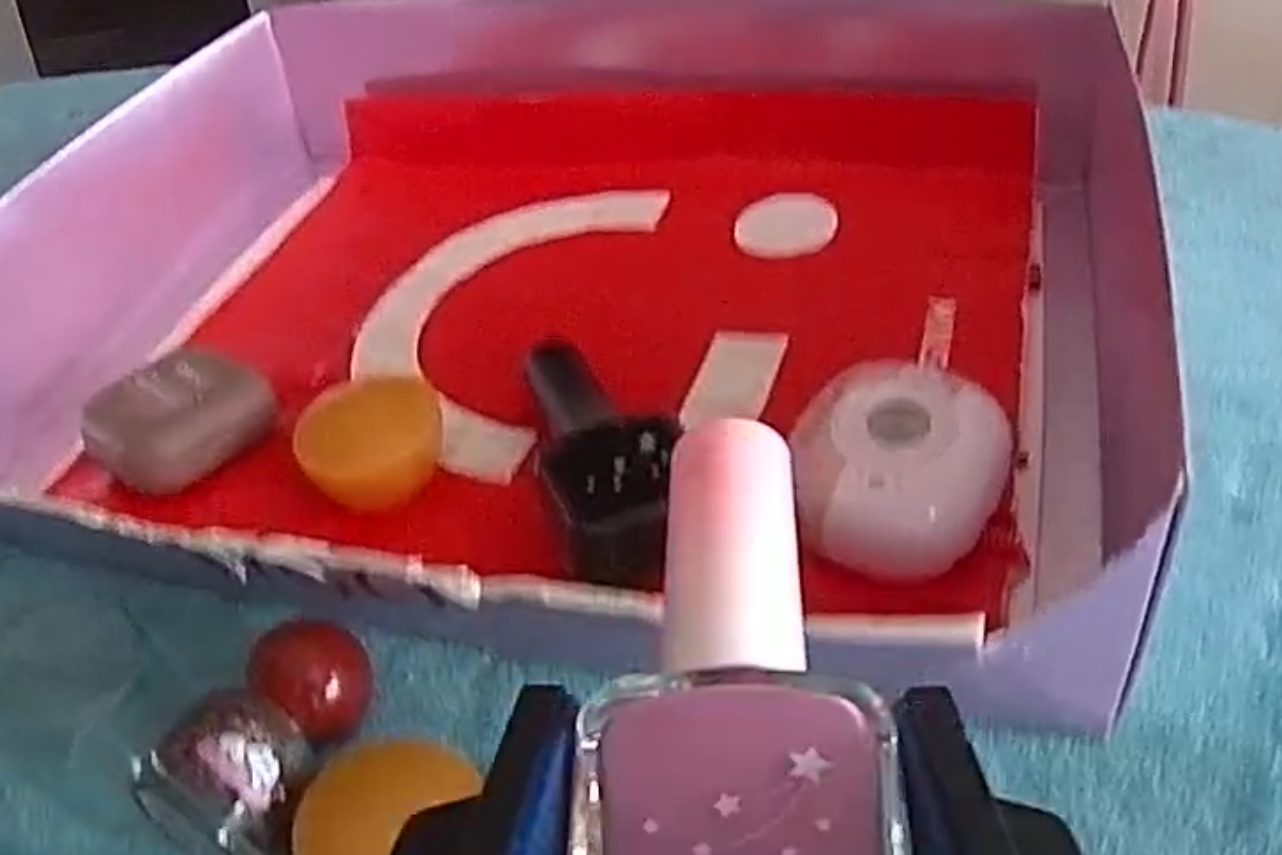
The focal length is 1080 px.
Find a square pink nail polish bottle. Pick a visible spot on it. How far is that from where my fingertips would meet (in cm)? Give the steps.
Where the fingertips would meet: at (739, 742), depth ~ 12.9 cm
Square pink nail polish bottle: at (737, 841), depth ~ 10.0 cm
Ahead = object depth - fingertip depth = 10.0 - 12.9 = -2.9 cm
Right of the fingertips ~ 0.0 cm
Down from the fingertips ~ 0.2 cm
Straight-line distance = sqrt(ahead**2 + right**2 + down**2) = sqrt((-2.9)**2 + 0.0**2 + 0.2**2) = 2.9 cm
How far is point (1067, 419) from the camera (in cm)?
25.5
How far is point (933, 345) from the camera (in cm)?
27.8
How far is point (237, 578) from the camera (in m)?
0.205
